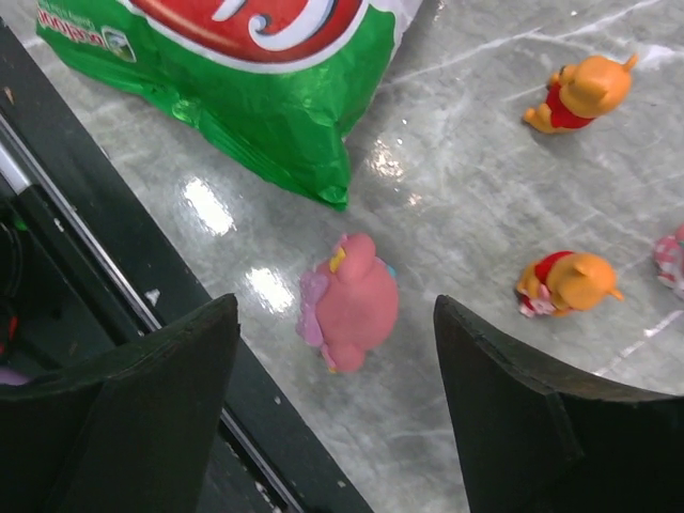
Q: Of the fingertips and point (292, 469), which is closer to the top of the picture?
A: The fingertips are nearer the top of the picture than point (292, 469).
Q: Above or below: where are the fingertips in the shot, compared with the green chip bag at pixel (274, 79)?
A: In the shot, the fingertips are below the green chip bag at pixel (274, 79).
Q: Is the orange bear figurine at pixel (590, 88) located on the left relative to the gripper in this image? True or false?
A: false
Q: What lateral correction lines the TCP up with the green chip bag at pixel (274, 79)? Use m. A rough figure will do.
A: 0.02 meters left to line up with the green chip bag at pixel (274, 79).
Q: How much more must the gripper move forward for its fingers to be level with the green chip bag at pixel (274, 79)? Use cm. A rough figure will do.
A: About 6 centimeters, forward only.
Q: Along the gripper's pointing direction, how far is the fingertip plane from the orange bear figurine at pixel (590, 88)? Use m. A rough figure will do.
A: Estimated 0.08 meters.
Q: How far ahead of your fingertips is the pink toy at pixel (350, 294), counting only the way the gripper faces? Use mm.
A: The pink toy at pixel (350, 294) is 13 millimeters ahead.
